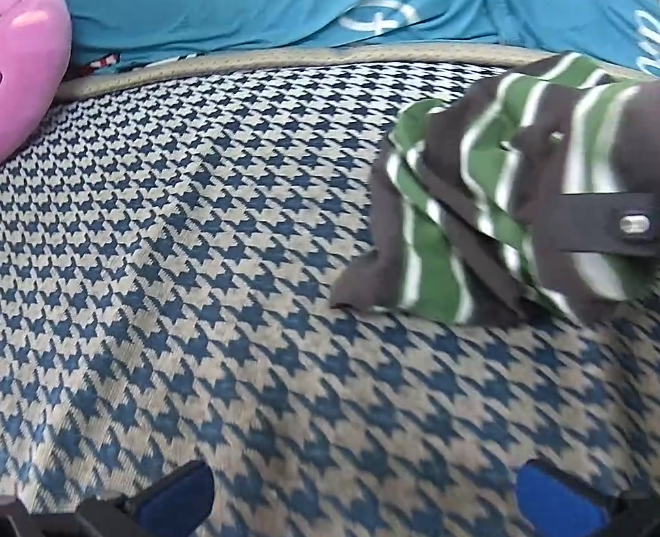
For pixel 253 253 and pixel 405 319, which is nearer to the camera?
pixel 405 319

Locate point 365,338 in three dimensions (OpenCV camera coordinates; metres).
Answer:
(0.017, 0.034, 0.232)

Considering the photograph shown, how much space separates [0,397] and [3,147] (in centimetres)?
29.1

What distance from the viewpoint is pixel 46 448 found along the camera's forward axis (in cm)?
19.8

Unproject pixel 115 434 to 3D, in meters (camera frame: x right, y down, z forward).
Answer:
(-0.104, 0.075, 0.207)

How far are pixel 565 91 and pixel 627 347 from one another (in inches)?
6.26

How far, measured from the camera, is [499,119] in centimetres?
26.9

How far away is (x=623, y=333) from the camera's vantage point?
21.6 centimetres

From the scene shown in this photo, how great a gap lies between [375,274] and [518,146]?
0.382 feet

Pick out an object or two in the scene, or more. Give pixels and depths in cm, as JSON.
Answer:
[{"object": "bed", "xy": [166, 294], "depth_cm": 26.7}, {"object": "pink plush moon", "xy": [15, 78], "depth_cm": 37.9}]

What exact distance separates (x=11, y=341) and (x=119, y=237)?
0.101 meters

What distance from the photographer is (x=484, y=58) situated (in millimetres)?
418

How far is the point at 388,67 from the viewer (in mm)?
424

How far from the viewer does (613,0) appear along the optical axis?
0.370 metres

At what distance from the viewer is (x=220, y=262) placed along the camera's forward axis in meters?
0.280

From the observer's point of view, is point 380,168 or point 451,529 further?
point 380,168

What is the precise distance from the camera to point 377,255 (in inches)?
9.40

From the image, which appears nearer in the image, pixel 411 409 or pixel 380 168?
pixel 411 409
